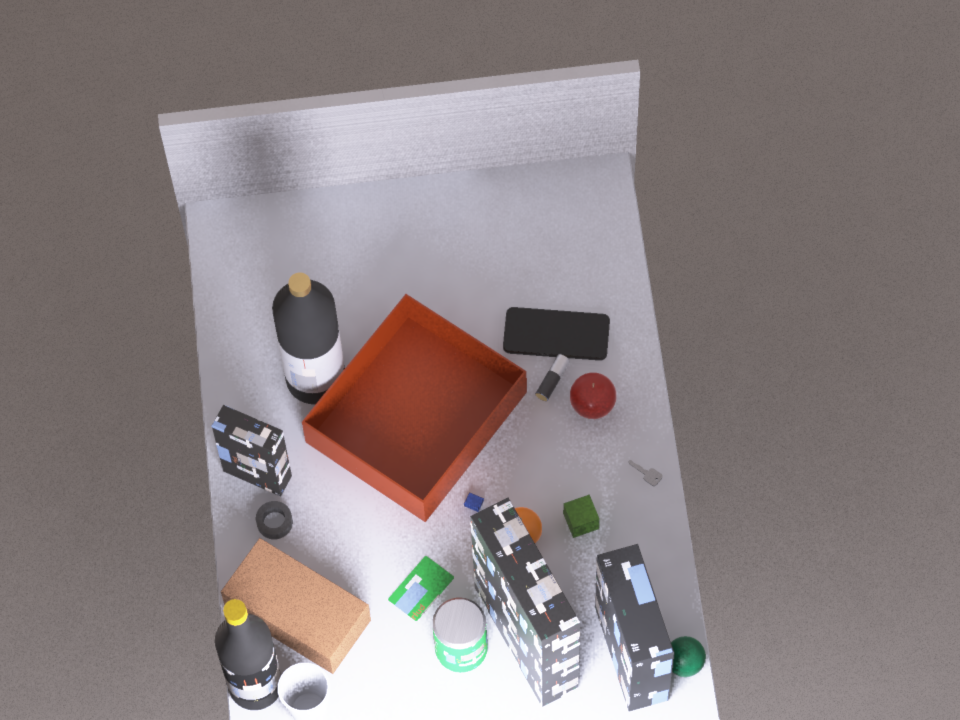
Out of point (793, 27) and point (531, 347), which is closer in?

Point (531, 347)

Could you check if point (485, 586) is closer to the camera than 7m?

Yes

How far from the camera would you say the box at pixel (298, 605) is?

About 4.14m

